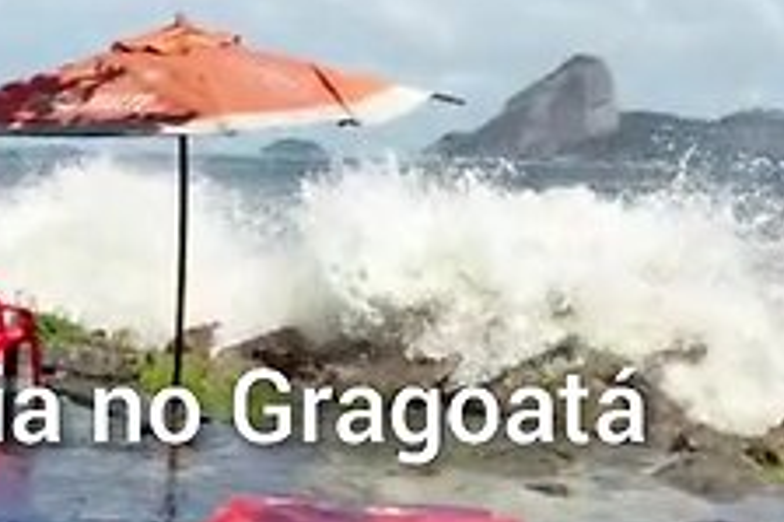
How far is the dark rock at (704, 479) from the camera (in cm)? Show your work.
Edge pixels: (655, 466), (756, 489)
Physical size ≈ 37.6 cm
Size in the image = √((756 − 655)² + (489 − 466)²) = 104 px
Focal length ≈ 2190 px
Depth = focal length × physical size / size in the image = 2190 × 37.6 / 104 = 791.8 cm
